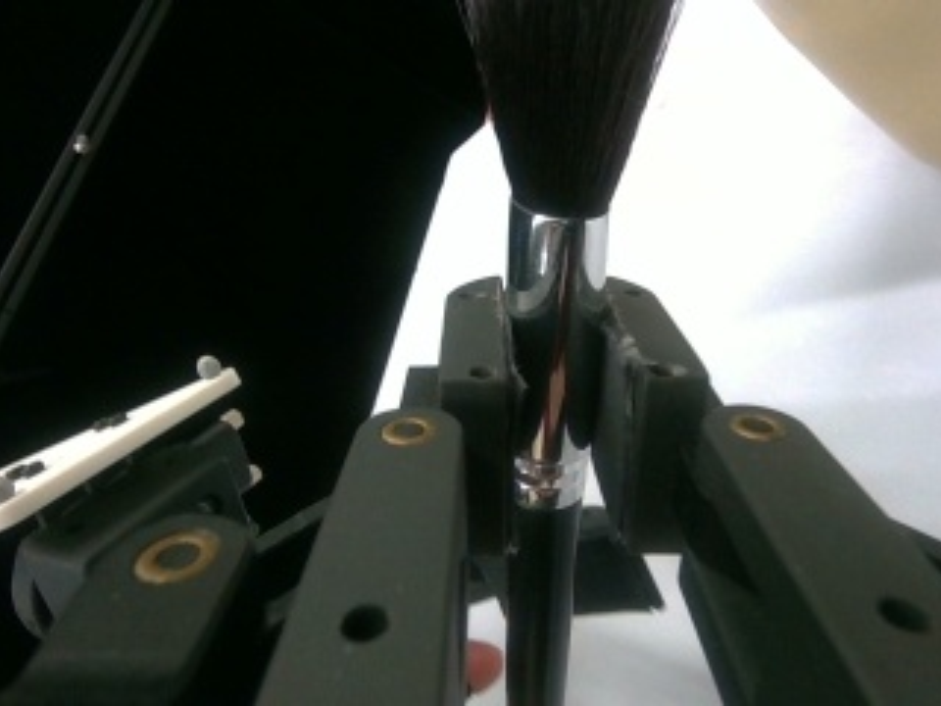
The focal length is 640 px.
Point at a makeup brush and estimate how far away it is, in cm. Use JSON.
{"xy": [566, 51], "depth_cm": 6.9}
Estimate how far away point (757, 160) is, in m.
0.26
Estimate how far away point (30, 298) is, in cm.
87.8
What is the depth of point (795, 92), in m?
0.26
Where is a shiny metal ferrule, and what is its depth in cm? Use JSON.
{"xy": [557, 245], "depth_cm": 8.5}
